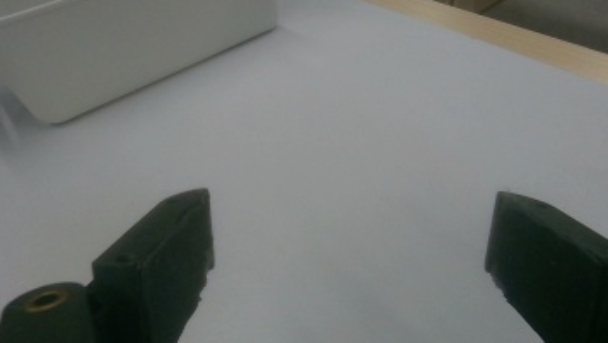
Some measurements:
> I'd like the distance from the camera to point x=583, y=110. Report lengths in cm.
around 28.4 centimeters
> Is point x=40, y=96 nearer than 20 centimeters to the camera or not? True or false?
false
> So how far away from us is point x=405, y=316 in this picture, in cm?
around 19.0 centimeters
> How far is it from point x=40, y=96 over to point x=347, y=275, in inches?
around 11.4 inches
